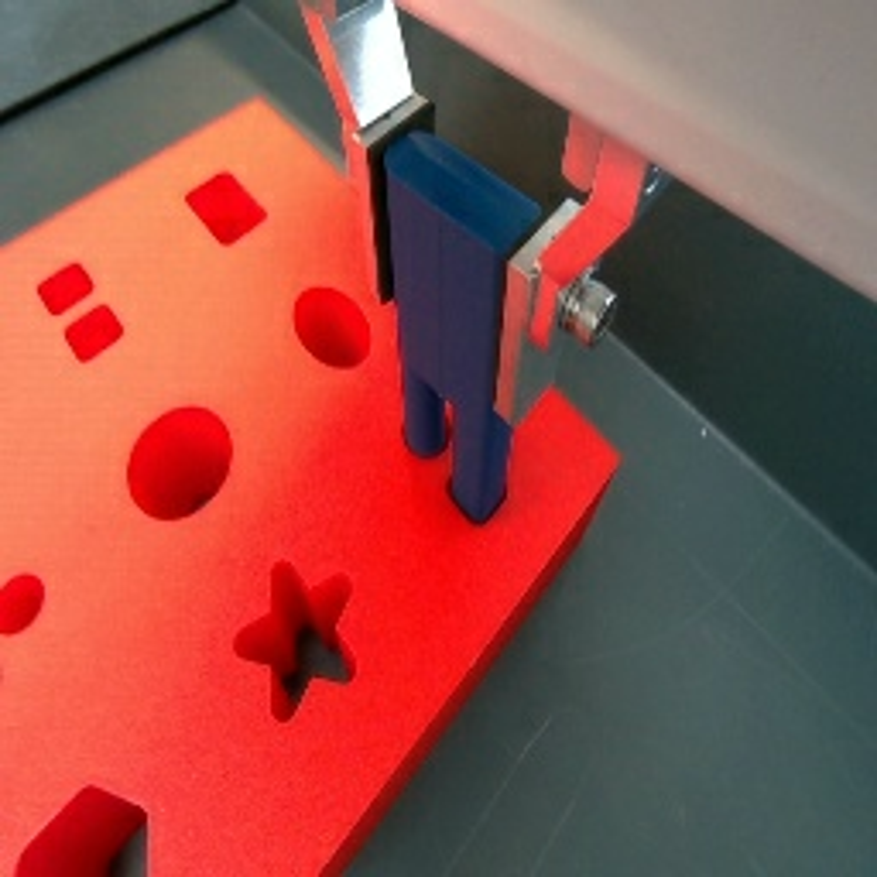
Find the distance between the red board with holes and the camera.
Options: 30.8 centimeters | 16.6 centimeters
16.6 centimeters
